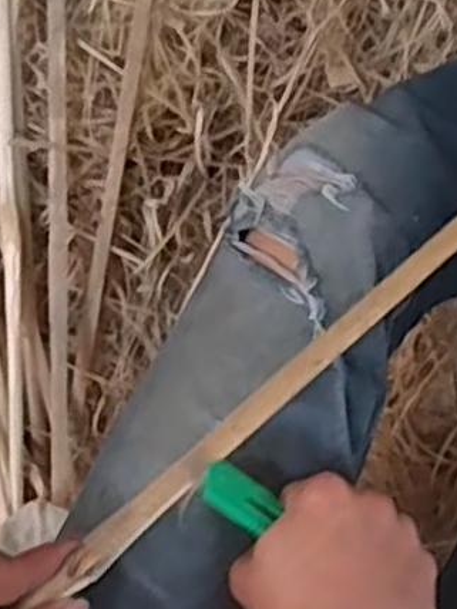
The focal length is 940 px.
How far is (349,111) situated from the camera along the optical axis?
1.934ft

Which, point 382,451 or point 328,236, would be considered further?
point 382,451

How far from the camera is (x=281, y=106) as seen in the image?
816 millimetres

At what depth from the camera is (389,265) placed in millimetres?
541

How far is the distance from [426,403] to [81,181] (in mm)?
358

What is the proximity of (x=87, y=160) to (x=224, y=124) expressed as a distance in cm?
12.8

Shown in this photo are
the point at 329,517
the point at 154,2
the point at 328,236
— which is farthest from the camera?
the point at 154,2

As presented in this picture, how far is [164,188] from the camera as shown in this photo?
816mm

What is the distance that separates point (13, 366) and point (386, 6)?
457 mm

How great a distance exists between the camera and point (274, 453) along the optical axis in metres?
0.490

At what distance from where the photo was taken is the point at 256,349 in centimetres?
51.7

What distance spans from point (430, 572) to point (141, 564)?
146 mm

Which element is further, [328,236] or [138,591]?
[328,236]

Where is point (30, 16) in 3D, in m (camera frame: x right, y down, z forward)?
(-0.148, -0.217, 0.756)

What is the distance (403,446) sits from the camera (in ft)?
2.626

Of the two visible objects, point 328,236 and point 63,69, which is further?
point 63,69

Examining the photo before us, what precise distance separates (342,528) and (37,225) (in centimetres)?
42.8

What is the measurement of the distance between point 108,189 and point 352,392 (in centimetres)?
33.9

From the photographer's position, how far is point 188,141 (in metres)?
0.816

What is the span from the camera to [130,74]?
0.762 metres

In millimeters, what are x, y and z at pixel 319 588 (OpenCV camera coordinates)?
(43, 133, 428)

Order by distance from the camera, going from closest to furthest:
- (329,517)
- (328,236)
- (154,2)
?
1. (329,517)
2. (328,236)
3. (154,2)

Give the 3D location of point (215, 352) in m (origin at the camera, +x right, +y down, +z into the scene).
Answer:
(-0.007, 0.027, 0.522)
